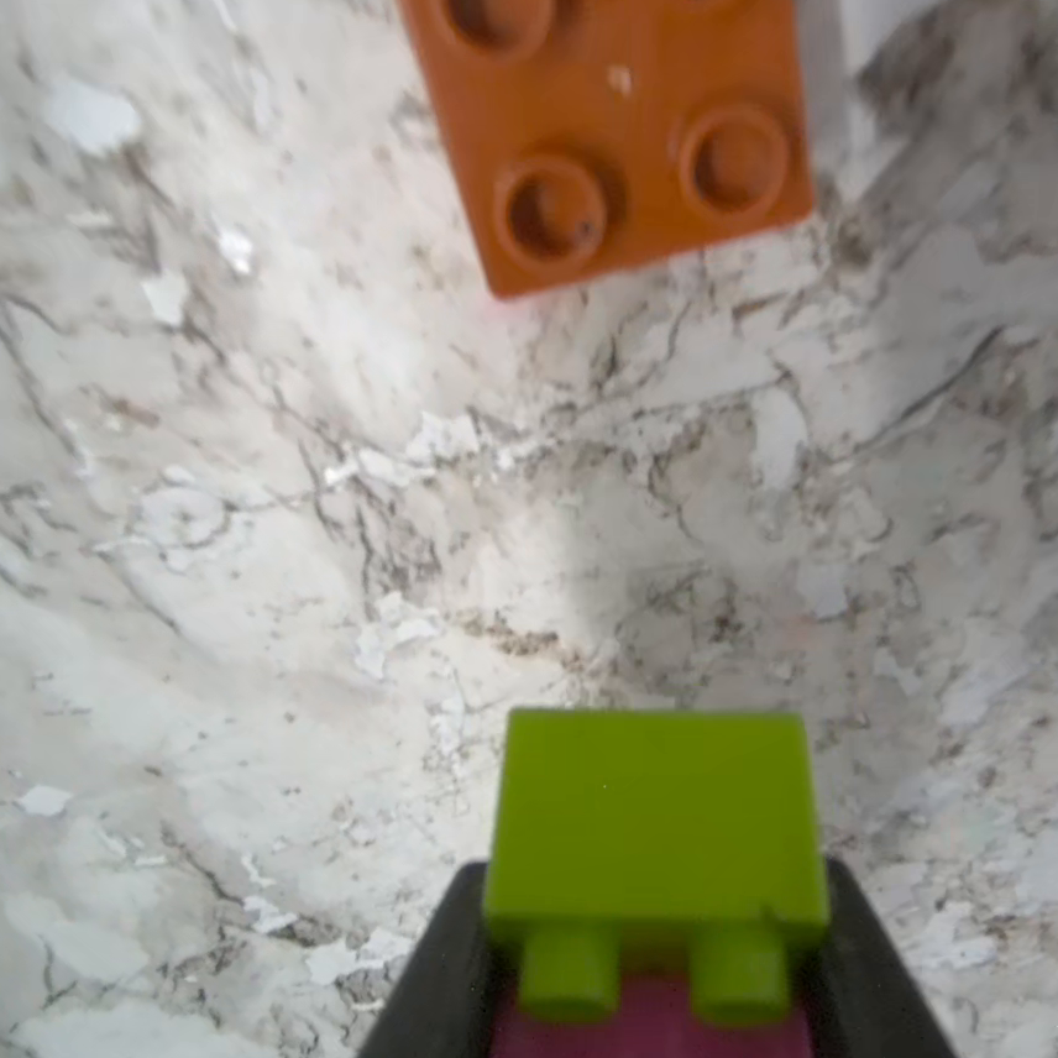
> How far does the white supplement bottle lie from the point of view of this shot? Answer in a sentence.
This image doesn't seem to have a white supplement bottle in it.
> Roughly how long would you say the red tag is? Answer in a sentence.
I don't see any red tag in this image.
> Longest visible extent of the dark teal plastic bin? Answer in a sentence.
This photo doesn't show any dark teal plastic bin.
